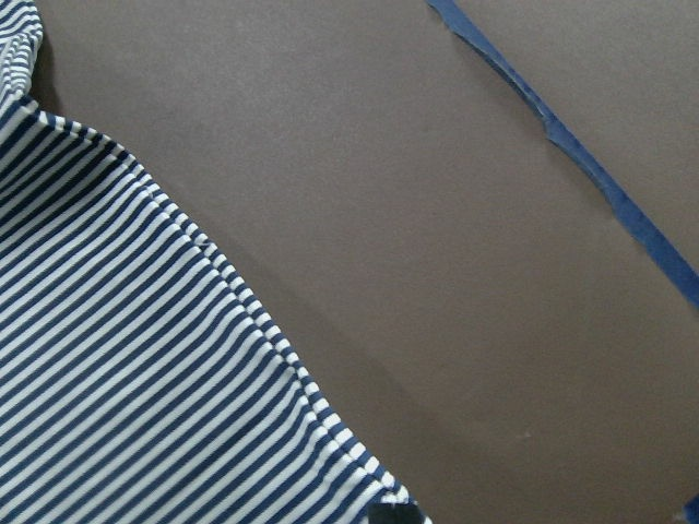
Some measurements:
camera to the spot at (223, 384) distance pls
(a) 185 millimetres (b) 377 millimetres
a
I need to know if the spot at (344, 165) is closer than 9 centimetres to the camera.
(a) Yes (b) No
b
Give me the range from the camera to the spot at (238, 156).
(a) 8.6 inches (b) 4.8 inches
a
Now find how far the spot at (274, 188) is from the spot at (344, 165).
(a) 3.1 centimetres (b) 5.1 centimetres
a
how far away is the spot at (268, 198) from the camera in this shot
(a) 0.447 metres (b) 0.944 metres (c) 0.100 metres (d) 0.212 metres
d
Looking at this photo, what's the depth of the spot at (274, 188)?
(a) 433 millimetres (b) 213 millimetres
b
